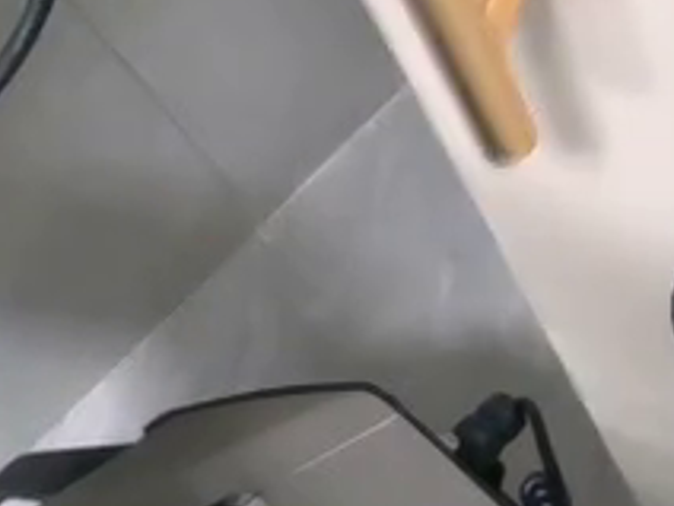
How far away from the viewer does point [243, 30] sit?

Roughly 86.1 cm.

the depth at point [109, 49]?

It's 80.0 cm away.

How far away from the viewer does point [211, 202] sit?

I'd say 95.3 cm.

